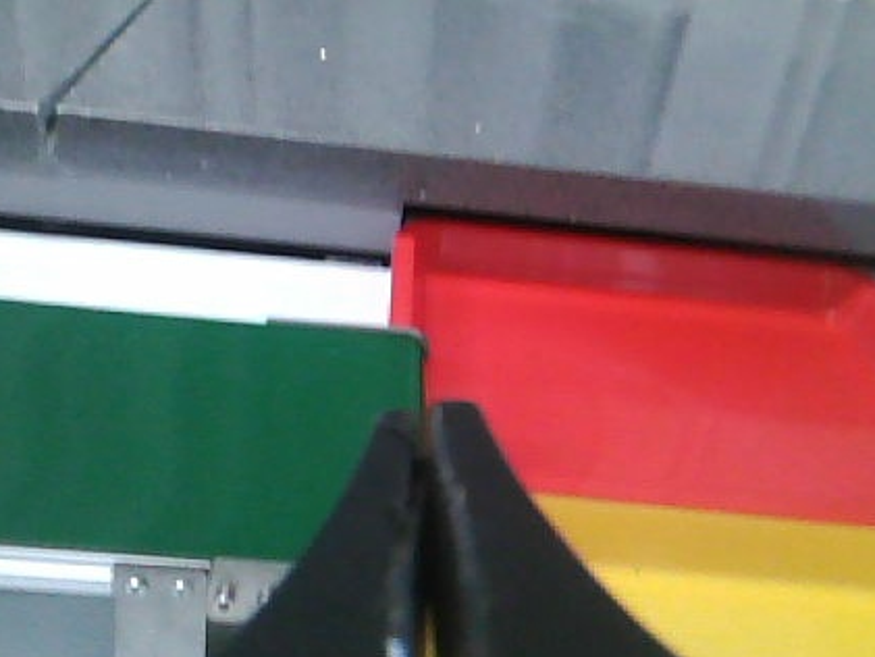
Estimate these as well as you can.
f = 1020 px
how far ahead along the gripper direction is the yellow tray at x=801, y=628 26.3 cm
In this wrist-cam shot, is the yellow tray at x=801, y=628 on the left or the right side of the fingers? Right
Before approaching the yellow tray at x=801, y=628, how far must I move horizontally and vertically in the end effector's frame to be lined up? Right: 16.2 cm / down: 26.1 cm
